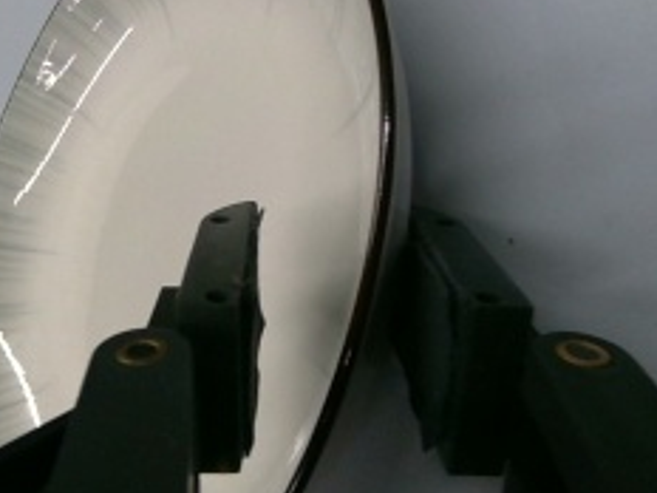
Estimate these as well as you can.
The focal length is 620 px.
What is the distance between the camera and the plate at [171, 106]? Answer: 177 mm
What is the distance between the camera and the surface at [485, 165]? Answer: 121 mm
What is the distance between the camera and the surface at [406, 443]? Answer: 109 mm
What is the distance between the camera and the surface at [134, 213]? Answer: 182 mm
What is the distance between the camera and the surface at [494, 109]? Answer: 122 mm
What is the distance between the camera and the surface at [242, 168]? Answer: 150 mm
